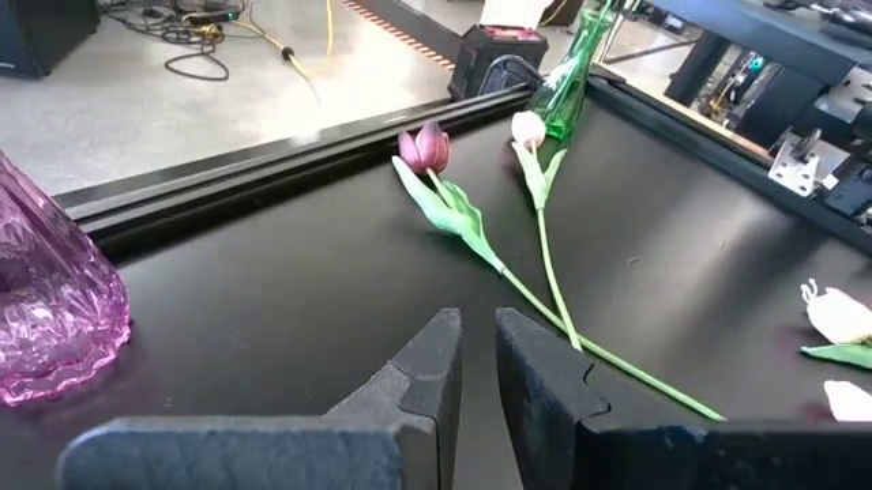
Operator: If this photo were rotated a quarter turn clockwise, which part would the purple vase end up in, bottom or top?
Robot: top
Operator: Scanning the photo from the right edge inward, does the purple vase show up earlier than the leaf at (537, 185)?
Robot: no
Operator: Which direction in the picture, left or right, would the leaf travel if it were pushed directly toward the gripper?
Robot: left
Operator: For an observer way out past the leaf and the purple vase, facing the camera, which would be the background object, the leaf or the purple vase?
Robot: the purple vase
